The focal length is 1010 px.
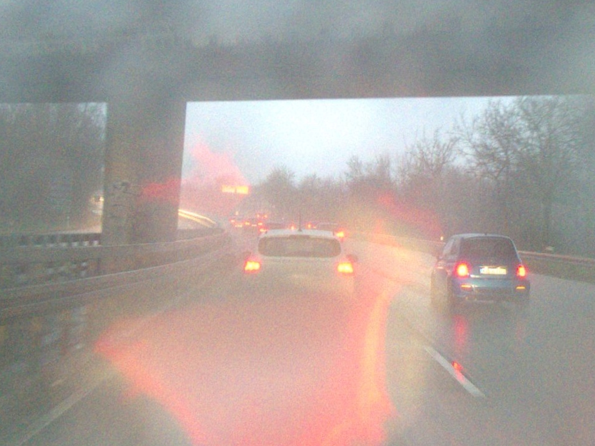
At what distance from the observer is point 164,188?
2827 centimetres

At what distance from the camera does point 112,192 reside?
2343 centimetres

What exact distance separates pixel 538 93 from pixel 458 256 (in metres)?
6.69

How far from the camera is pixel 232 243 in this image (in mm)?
13663

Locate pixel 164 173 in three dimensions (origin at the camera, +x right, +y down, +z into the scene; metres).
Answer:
(-3.70, -1.30, 28.32)

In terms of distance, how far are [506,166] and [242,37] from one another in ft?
18.7

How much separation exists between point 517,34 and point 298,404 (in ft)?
24.7

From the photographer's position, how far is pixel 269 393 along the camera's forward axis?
527 inches

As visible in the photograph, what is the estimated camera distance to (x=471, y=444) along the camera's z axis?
7.18m

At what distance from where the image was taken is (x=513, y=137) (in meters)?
19.1

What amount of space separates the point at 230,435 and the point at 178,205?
15.4m

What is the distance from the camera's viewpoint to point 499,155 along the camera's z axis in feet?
62.7

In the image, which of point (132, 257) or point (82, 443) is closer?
point (82, 443)

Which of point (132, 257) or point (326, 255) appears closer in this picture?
point (326, 255)

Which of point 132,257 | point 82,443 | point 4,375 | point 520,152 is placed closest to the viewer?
point 82,443

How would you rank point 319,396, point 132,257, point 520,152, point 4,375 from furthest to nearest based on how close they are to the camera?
point 132,257, point 520,152, point 319,396, point 4,375

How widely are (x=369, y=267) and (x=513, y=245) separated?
6.24 m

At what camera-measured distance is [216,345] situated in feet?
44.2

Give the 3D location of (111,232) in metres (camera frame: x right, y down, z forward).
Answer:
(-4.27, 0.19, 23.43)

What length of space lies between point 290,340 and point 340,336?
0.67 m

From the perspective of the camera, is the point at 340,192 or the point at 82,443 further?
the point at 340,192

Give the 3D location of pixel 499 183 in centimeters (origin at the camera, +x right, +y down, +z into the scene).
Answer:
(385, -70, 1904)

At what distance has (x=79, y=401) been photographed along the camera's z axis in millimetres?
8840
